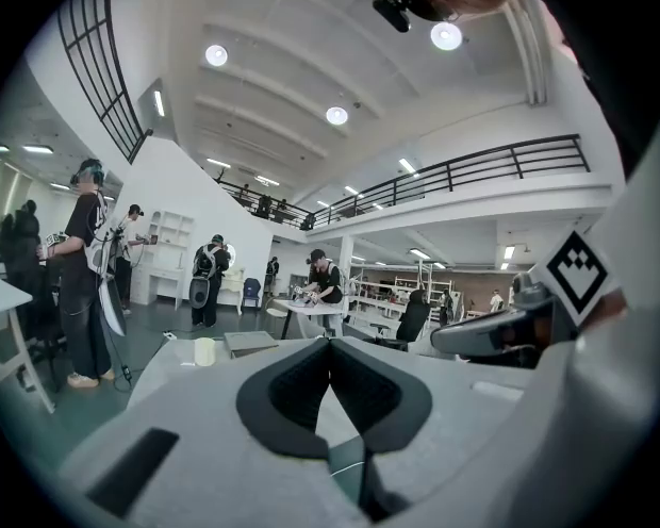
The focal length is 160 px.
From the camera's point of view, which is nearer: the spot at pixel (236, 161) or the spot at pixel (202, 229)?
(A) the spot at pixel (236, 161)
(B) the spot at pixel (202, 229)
B
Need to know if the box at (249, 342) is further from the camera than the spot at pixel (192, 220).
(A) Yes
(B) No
B
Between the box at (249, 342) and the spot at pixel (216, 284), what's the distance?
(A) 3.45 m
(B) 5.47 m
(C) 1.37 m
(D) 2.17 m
D
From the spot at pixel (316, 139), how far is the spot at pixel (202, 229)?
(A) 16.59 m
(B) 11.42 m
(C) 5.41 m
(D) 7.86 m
C
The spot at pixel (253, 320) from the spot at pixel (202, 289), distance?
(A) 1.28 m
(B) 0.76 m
A
